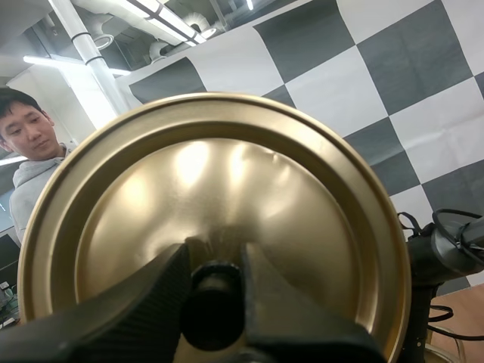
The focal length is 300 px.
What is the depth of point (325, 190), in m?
0.150
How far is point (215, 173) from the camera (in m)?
0.146
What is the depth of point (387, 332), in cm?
13.9
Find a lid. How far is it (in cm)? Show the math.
Location: (214, 172)
Opposite edges: (40, 198), (402, 236)
Size in the image = sqrt((402 - 40)**2 + (236 - 198)**2) = 364 px
Real size ~ 17.5 cm
Distance from the camera = focal length * real size / size in the image = 300 * 17.5 / 364 = 14.4 cm
